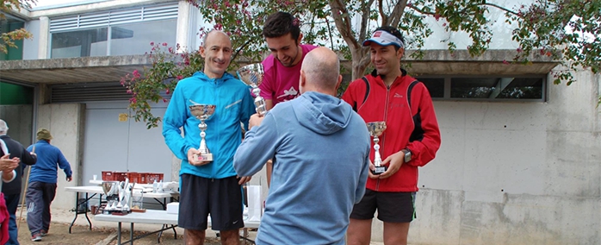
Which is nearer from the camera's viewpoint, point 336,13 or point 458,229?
point 336,13

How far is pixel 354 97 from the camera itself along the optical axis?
325cm

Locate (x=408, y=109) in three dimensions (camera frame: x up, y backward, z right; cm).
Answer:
(8, -308, 66)

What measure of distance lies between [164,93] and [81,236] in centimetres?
323

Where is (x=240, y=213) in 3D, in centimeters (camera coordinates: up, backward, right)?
(-59, -325, -39)

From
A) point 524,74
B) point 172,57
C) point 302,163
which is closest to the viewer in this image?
point 302,163

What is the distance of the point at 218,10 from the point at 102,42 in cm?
719

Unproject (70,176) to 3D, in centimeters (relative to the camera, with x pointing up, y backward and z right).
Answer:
(-100, -929, -427)

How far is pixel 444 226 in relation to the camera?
887 cm

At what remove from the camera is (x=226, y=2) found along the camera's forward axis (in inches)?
210

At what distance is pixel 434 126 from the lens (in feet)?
10.1

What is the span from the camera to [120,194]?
748 centimetres

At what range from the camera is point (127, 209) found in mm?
7473

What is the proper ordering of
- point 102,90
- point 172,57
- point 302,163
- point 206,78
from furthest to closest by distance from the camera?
point 102,90, point 172,57, point 206,78, point 302,163

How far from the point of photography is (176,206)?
7523 mm

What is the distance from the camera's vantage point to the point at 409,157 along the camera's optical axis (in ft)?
9.81

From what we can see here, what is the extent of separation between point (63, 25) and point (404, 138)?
11305 millimetres

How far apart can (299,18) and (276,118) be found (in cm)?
357

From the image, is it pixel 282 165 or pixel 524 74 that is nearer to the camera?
pixel 282 165

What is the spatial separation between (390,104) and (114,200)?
5706 millimetres

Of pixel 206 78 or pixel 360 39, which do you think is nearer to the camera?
pixel 206 78

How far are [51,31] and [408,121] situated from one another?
1155 cm

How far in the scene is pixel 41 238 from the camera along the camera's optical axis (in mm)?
8570
